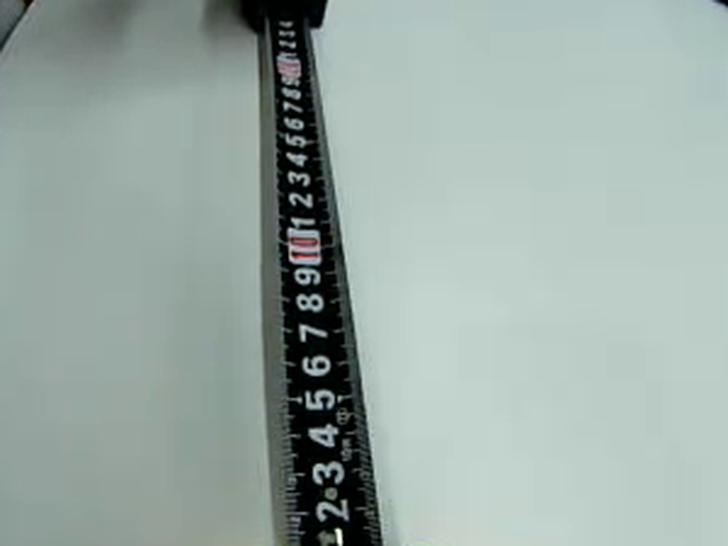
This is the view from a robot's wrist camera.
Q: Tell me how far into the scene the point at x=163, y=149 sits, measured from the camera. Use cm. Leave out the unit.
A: 20
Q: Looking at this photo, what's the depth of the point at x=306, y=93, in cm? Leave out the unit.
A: 21
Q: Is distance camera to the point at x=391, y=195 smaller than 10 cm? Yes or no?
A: No
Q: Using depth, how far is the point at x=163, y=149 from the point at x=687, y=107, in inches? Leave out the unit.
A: 11
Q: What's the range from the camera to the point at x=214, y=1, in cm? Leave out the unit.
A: 26
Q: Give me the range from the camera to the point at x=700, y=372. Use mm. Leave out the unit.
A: 160
